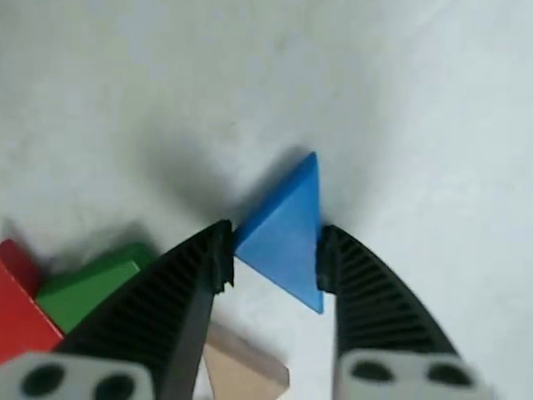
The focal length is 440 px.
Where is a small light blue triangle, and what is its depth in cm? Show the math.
Pixel: (286, 223)
Edge pixels: (234, 235), (319, 233)
Size in the image = √((319 - 234)² + (235 - 233)²) = 85 px
True size ≈ 2.3 cm
Distance from the camera = focal length × true size / size in the image = 440 × 2.3 / 85 = 11.9 cm
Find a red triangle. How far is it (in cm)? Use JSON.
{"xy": [8, 314], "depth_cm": 13.0}
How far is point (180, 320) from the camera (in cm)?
8.9
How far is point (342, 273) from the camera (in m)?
0.101
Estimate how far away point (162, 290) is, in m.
0.096
